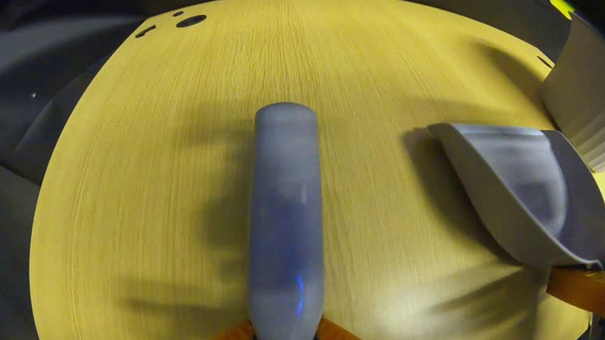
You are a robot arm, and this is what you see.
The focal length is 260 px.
Question: How far do you reckon the surface at x=126, y=78 is from the surface at x=199, y=212? Use cm. Just the number.
Answer: 24.7

Question: What's the range from the camera to the surface at x=350, y=154? Use cm. Just the number.
Answer: 19.8

Question: Tell me the distance between the camera and the surface at x=237, y=152. Use cm. Just the number.
Answer: 19.3

Question: Which is at a greater distance from the camera, the surface at x=199, y=212 or the surface at x=347, y=53?
Answer: surface at x=347, y=53

Question: The surface at x=475, y=232 is how far from the camera? Use cm. Just the number.
Answer: 16.9

Question: closer to camera: the surface at x=363, y=269 or the surface at x=126, y=78?
Answer: surface at x=363, y=269

